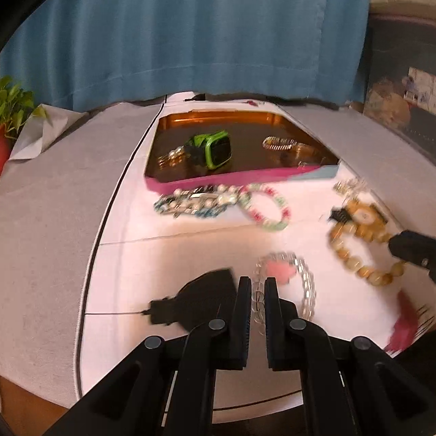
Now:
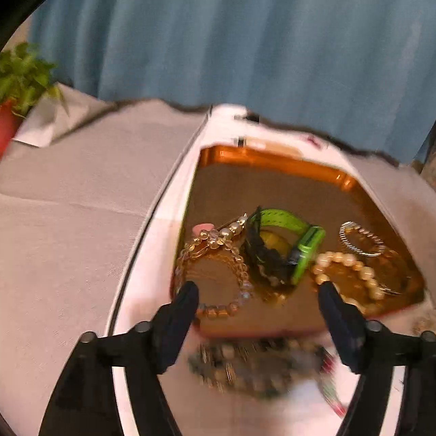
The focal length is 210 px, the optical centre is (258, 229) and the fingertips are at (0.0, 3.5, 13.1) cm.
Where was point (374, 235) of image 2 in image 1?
[290, 140]
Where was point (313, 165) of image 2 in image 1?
[246, 113]
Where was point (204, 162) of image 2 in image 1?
[164, 127]
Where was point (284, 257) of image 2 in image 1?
[199, 146]
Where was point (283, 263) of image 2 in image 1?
[199, 150]
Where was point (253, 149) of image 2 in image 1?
[198, 112]
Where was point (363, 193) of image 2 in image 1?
[287, 122]
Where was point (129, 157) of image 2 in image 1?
[109, 138]
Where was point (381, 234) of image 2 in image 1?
[301, 141]
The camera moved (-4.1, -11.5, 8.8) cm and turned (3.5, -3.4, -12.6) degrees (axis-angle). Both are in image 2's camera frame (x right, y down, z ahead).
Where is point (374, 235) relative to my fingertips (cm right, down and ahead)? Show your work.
In image 1: (290, 140)
Lens distortion: too large to triangulate
Estimated depth ≈ 23.1 cm
Right of the camera ≈ 14.3 cm
Down from the camera ≈ 0.7 cm
Offset = (right, down, depth) − fingertips = (14.3, 0.7, 23.1) − (0.0, 3.5, 13.1) = (14.3, -2.8, 10.0) cm
Is that point where the fingertips would close? no
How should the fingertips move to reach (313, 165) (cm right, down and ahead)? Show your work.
In image 1: (246, 113)
Lens distortion: too large to triangulate
Estimated depth ≈ 32.1 cm
Right of the camera ≈ 8.9 cm
Down from the camera ≈ -10.5 cm
Offset = (right, down, depth) − fingertips = (8.9, -10.5, 32.1) − (0.0, 3.5, 13.1) = (8.9, -14.0, 19.0) cm
Is that point where the fingertips would close? no
